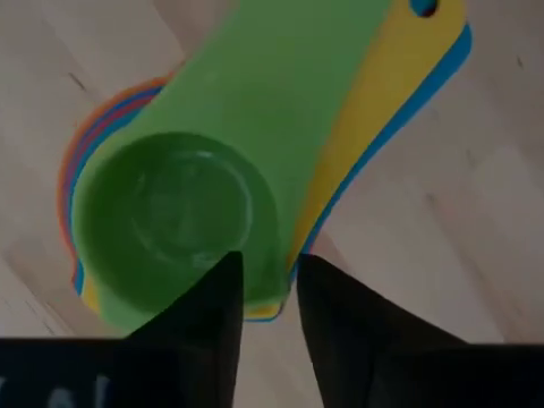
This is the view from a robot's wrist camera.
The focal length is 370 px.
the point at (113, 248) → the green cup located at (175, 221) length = 2.3 cm.
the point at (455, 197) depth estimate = 17.8 cm.
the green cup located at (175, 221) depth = 13.1 cm.
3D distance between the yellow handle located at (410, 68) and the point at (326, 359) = 7.9 cm.
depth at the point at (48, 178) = 16.0 cm.
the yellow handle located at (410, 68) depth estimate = 10.3 cm.
